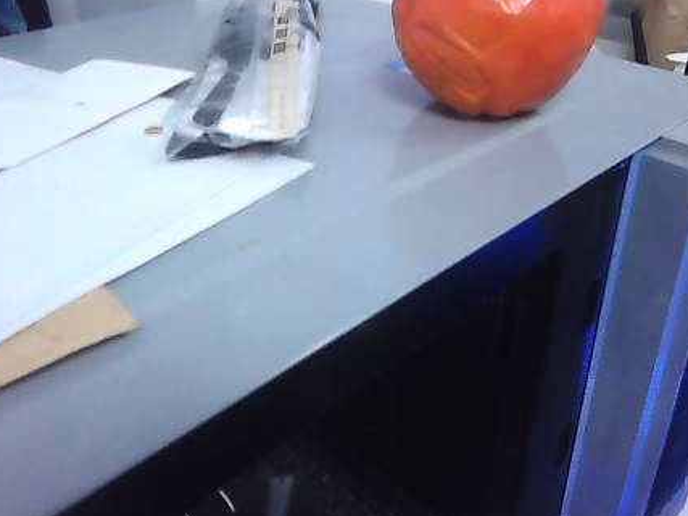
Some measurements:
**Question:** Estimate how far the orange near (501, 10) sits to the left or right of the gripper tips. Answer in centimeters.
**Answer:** 5.7 centimeters to the right

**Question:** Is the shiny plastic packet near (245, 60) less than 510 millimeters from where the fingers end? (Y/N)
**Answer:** Y

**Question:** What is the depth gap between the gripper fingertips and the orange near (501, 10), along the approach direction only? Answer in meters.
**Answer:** approx. 0.175 meters

